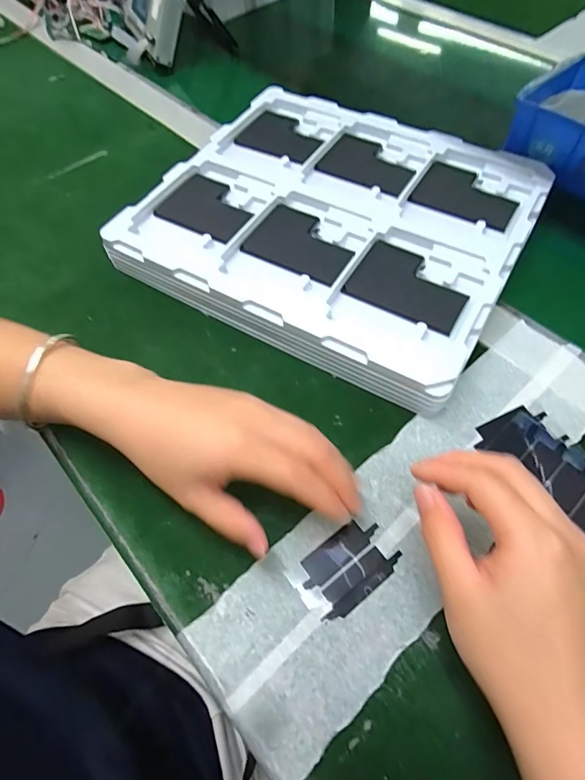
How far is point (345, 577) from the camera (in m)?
0.253
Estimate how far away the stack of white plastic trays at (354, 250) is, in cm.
39.1
